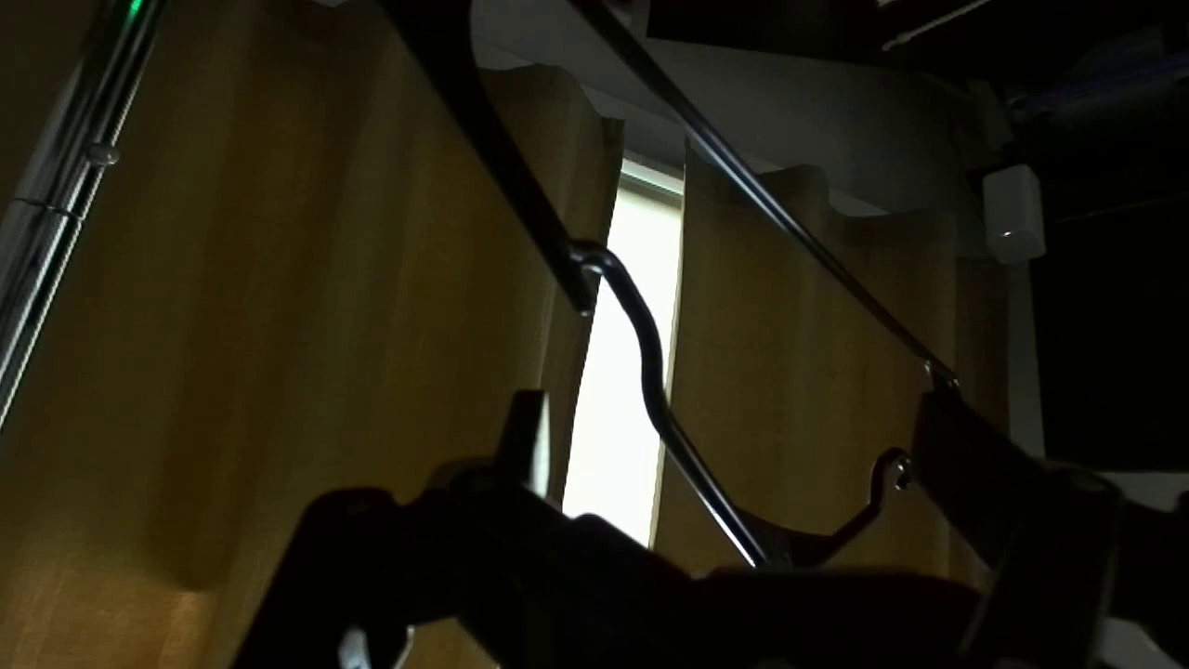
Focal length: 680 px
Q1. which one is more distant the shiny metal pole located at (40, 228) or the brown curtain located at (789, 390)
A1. the brown curtain

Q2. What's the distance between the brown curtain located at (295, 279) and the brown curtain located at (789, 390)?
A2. 35.2 inches

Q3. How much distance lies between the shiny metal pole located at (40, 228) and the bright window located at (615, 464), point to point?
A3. 40.0 inches

